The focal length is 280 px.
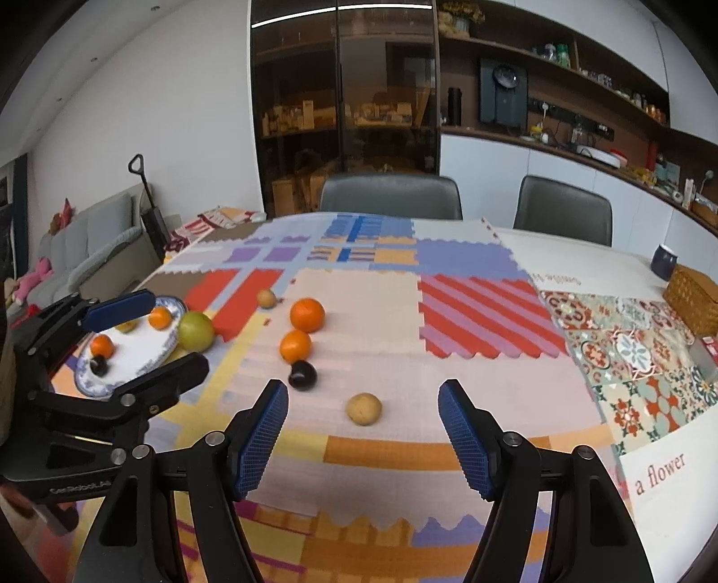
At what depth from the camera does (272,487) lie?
0.168 meters

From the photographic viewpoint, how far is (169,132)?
4.078 ft

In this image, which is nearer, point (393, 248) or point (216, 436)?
point (216, 436)

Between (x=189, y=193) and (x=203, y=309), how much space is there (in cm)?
170.8

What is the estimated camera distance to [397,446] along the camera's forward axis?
7.77 inches

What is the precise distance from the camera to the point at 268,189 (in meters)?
1.231

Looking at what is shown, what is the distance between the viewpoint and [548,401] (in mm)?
214

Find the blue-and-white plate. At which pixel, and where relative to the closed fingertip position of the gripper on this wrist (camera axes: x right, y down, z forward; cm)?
[148, 354], offset (-27.3, 2.0, 14.0)

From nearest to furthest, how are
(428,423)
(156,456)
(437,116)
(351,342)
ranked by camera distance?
(156,456) < (428,423) < (351,342) < (437,116)

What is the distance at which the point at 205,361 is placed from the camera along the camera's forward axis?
0.394 feet

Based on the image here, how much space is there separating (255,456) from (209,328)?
0.813ft

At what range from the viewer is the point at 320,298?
1.208 ft

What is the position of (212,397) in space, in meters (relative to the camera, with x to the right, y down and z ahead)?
(-0.149, 0.086, 0.234)

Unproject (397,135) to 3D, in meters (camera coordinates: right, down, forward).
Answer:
(0.159, -0.820, 1.117)

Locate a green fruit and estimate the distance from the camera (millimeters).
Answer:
(195, 330), 264 millimeters

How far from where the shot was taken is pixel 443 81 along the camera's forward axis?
1023mm

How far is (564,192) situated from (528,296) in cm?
58.8

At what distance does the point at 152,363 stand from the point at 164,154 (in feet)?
6.406

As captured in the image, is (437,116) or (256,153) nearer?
(437,116)
